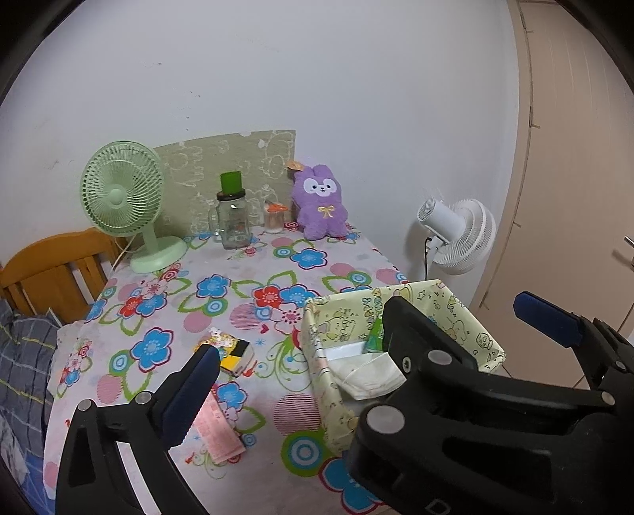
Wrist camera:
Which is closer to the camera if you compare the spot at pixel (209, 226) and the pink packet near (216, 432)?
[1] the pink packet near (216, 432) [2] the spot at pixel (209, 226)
[1]
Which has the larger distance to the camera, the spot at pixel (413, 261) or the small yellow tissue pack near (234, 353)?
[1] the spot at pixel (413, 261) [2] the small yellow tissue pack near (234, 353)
[1]
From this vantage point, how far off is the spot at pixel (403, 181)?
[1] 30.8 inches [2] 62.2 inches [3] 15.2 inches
[1]
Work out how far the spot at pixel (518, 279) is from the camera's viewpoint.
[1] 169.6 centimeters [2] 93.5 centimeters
[2]
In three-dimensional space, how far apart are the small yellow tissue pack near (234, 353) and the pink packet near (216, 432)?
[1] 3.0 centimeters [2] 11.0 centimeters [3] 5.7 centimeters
[2]
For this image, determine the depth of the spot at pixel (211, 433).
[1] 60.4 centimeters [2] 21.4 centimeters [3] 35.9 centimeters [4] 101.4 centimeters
[2]
